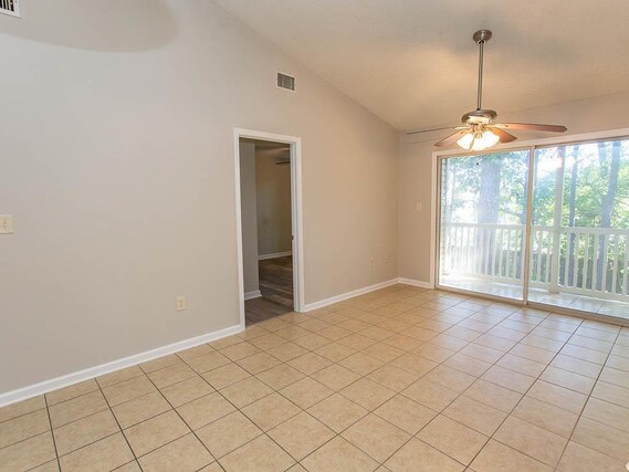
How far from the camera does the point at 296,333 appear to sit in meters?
3.56

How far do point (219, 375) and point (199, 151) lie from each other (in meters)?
1.98

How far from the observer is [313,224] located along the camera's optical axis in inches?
166

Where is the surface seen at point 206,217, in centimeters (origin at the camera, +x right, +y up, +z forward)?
(-104, 18, 326)

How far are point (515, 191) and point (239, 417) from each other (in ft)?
14.3

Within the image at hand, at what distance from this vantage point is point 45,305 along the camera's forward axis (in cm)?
248

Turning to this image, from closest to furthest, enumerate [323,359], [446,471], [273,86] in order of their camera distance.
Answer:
[446,471] → [323,359] → [273,86]

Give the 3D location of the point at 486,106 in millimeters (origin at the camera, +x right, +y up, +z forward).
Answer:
(2111, 1582, 4136)

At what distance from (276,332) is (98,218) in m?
1.97

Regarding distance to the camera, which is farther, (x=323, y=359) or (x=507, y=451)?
(x=323, y=359)

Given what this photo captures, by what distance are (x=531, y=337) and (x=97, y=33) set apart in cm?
466

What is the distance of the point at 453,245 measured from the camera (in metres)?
5.60

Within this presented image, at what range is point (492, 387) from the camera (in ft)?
8.17

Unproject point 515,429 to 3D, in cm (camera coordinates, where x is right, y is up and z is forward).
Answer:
(121, -116, 203)

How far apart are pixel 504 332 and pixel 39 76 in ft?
15.1

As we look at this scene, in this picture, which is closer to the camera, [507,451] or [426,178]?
[507,451]

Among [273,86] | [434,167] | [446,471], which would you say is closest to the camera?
[446,471]

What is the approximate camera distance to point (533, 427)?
6.74ft

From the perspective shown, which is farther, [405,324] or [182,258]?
[405,324]

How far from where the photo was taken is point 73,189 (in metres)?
2.55

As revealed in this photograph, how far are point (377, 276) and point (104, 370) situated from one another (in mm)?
3692

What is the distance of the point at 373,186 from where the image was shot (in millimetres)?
4994

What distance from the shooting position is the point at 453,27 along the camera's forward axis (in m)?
2.85
